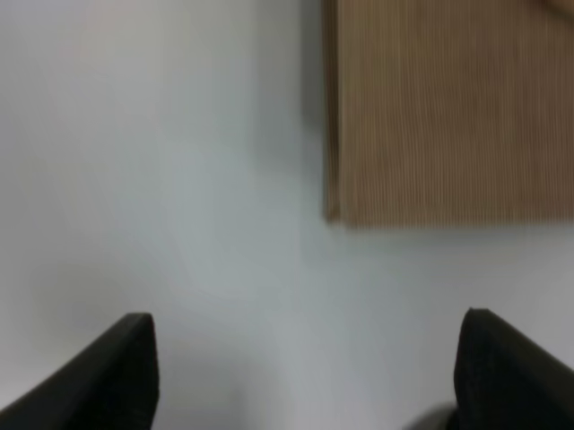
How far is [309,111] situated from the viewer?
0.373 meters

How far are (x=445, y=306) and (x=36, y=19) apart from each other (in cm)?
34.0

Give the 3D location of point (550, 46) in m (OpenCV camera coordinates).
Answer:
(0.164, -0.103, 0.342)

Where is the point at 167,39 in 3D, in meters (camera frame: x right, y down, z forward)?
(-0.080, -0.117, 0.372)

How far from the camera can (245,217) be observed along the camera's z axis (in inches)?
14.73

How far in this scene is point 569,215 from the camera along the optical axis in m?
0.334

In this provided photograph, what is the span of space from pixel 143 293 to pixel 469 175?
0.226 meters

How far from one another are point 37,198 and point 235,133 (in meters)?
0.141

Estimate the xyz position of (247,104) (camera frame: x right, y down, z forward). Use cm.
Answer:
(-2.7, -7.4, 37.3)

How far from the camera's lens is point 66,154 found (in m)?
0.373

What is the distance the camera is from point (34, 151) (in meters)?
0.372

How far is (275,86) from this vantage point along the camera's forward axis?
0.372 metres

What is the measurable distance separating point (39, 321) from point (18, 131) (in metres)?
0.130

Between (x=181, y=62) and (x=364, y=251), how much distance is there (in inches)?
7.06

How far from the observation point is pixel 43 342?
37.6 centimetres

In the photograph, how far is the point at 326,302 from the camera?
376 mm

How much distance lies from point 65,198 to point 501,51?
29.8 cm

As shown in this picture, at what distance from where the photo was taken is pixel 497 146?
1.070 ft
